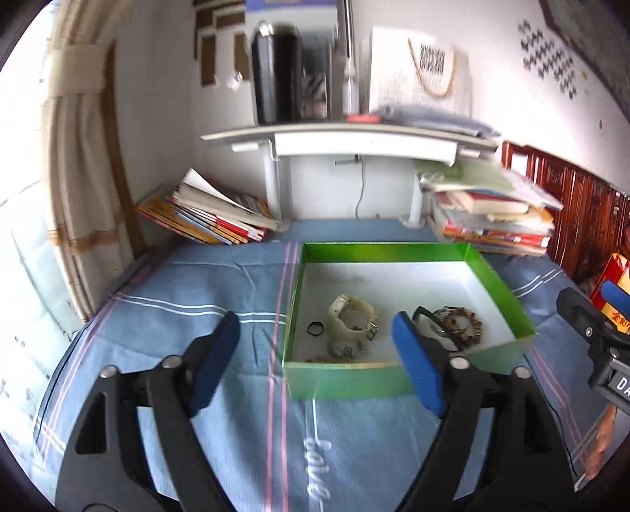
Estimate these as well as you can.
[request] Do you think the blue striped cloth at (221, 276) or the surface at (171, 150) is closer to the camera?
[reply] The blue striped cloth at (221, 276)
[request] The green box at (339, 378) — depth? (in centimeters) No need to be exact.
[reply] Roughly 19 centimeters
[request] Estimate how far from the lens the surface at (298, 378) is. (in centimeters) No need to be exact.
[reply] Roughly 19 centimeters
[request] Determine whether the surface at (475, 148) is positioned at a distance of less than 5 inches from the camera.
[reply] No
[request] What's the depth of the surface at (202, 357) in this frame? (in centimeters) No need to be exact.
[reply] Roughly 7 centimeters
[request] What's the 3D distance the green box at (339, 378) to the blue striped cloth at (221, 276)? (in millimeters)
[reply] Roughly 298 millimeters
